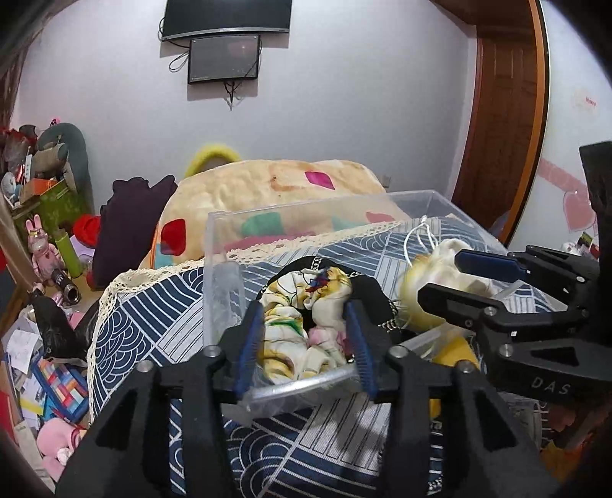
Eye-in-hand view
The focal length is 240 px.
direct distance the navy cloth @ (153, 318)–the cream scarf @ (302, 326): 162 millimetres
the point at (364, 280) camera distance: 171 millimetres
camera range to the navy cloth @ (153, 318): 194 millimetres
the cream scarf @ (302, 326) observed depth: 142 millimetres
camera depth of the point at (413, 191): 251 millimetres
true distance the point at (413, 191) to the point at (364, 280): 146 millimetres
Euclidean the point at (379, 432)–the point at (232, 254): 208 millimetres
